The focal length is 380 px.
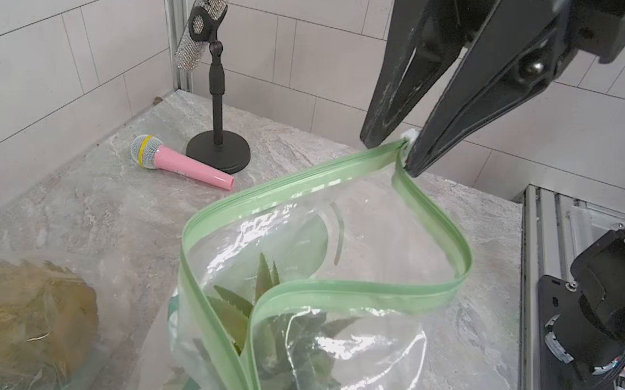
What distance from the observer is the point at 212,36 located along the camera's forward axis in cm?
54.7

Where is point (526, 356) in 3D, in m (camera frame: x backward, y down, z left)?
(-0.473, 0.182, -0.250)

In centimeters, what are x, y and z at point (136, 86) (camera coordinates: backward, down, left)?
(-72.8, -19.8, 35.0)

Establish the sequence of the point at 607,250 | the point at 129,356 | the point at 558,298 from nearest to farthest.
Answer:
the point at 129,356 → the point at 607,250 → the point at 558,298

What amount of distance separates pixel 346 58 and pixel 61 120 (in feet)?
1.646

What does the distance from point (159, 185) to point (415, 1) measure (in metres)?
0.493

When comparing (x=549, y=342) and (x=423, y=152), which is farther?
(x=549, y=342)

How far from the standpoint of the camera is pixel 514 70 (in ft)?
0.632

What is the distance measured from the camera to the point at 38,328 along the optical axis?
28.9 cm

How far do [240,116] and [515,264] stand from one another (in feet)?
1.753

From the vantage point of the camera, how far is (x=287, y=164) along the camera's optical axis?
676 millimetres

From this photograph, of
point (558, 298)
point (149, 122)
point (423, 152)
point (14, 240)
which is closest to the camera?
point (423, 152)

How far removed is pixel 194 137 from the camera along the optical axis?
26.28 inches

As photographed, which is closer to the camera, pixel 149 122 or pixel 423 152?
pixel 423 152

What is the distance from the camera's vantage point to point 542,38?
178mm

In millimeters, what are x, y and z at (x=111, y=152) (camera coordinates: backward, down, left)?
(-626, -68, 350)

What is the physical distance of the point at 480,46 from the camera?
0.184 metres

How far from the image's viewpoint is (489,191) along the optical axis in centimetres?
76.8

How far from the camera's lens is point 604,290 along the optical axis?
1.329 feet

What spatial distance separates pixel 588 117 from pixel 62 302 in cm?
75.9

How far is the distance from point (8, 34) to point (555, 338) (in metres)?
0.774

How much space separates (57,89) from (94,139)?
11.3 centimetres

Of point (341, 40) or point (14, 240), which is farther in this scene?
point (341, 40)
